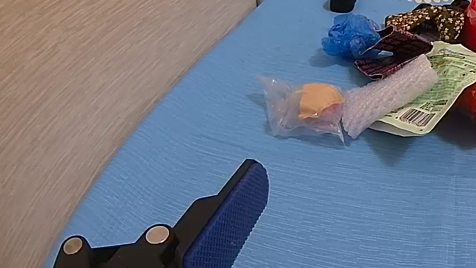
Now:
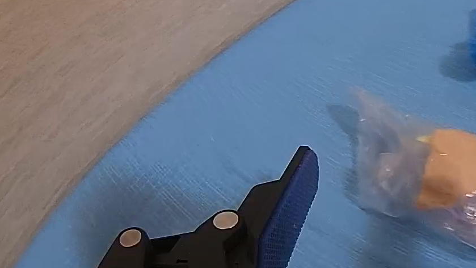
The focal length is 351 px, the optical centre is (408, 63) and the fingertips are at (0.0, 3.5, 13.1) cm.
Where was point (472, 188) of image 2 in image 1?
[326, 104]
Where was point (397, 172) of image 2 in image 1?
[286, 110]
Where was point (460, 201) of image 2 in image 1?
[321, 111]
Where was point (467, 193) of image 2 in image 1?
[323, 107]
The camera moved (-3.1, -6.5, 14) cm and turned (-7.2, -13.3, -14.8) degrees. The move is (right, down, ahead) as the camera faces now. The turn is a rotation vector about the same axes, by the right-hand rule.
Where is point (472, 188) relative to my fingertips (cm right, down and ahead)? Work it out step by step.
Same point in image 1: (326, 104)
Lens distortion: small
Without the rotation = (326, 104) rotated by (7.2, 13.3, 14.8) degrees = (406, 48)
Disparity in y = 48 − 188 = -140 px
Pixels from centre = 48 − 63 = -15 px
Depth = (focal length × move down − pixels from centre × move ahead) ÷ disparity = (351 × (-6.5) − (-15) × 14) ÷ (-140) = (-2281.5 − (-210)) ÷ (-140) = -2071.5 ÷ (-140) = 14.8 cm
Right of the camera ≈ 2.9 cm
Down from the camera ≈ 5.6 cm
Offset = (right, down, depth) − fingertips = (2.9, 5.6, 14.8) − (0.0, 3.5, 13.1) = (2.9, 2.1, 1.7) cm
Would the fingertips close on that exact spot? no
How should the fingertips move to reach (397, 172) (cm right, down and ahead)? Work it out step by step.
Same point in image 1: (286, 110)
Lens distortion: small
Without the rotation = (286, 110) rotated by (7.2, 13.3, 14.8) degrees = (370, 44)
Disparity in y = 44 − 172 = -128 px
Pixels from centre = 44 − 63 = -19 px
Depth = (focal length × move down − pixels from centre × move ahead) ÷ disparity = (351 × (-6.5) − (-19) × 14) ÷ (-128) = (-2281.5 − (-266)) ÷ (-128) = -2015.5 ÷ (-128) = 15.7 cm
Right of the camera ≈ -0.5 cm
Down from the camera ≈ 5.1 cm
Offset = (right, down, depth) − fingertips = (-0.5, 5.1, 15.7) − (0.0, 3.5, 13.1) = (-0.5, 1.6, 2.6) cm
Would the fingertips close on that exact spot? no
